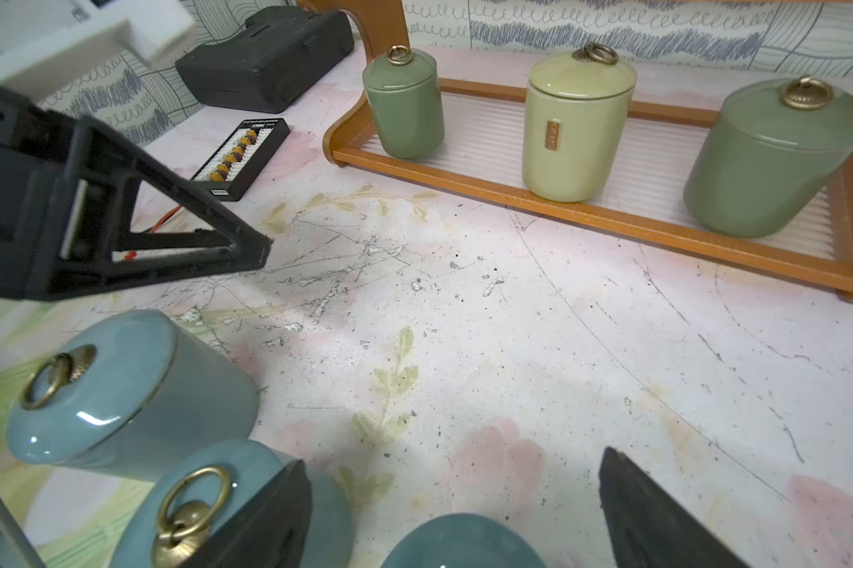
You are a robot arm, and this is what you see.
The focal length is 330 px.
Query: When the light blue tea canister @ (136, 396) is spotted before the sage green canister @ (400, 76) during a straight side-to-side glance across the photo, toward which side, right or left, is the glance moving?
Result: Right
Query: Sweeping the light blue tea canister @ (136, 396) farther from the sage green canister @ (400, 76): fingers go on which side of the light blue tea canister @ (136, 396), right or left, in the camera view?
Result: Right
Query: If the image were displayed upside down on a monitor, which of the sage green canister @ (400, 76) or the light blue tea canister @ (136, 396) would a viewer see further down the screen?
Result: The sage green canister
